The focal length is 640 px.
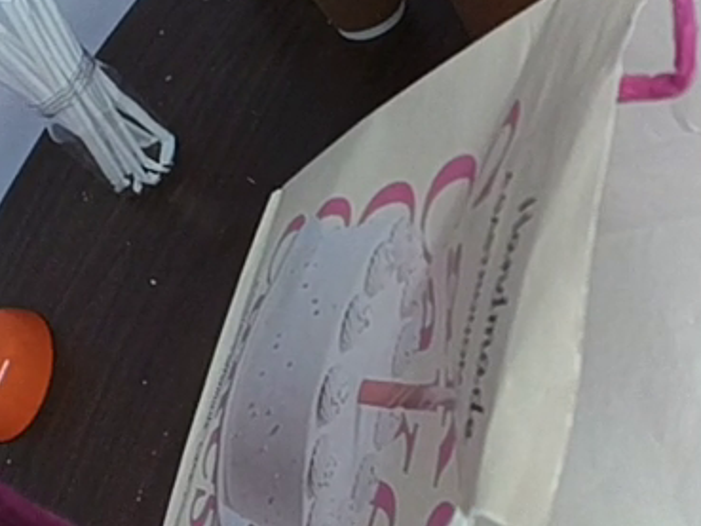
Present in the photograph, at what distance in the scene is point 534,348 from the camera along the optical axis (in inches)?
3.44

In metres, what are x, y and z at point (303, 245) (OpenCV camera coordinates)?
(-0.018, -0.006, 0.240)

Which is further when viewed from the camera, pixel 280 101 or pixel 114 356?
pixel 280 101

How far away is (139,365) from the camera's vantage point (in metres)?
0.452

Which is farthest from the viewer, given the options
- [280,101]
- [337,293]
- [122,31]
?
[122,31]

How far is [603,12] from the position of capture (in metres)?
0.106

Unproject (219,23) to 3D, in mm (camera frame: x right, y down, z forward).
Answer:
(-138, -236, 606)

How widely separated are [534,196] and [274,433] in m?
0.136

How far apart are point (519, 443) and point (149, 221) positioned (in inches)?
18.66

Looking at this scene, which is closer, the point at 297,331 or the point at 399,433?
the point at 399,433

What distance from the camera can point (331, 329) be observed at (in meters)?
0.195

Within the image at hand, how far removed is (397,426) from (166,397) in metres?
0.324

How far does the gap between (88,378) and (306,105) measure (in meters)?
0.274

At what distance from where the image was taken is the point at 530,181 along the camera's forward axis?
106 millimetres

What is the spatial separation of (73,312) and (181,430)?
0.544 feet

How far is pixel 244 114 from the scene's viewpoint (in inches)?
20.64

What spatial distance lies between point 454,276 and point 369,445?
54 mm

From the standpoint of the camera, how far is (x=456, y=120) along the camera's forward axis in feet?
0.523

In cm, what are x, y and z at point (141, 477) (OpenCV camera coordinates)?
(-14.7, 14.5, 41.0)

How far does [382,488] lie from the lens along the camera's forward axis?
0.141 m

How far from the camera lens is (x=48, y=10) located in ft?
1.270

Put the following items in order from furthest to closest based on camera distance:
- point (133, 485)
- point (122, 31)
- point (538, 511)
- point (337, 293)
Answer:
point (122, 31)
point (133, 485)
point (337, 293)
point (538, 511)

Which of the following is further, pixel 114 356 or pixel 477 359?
pixel 114 356
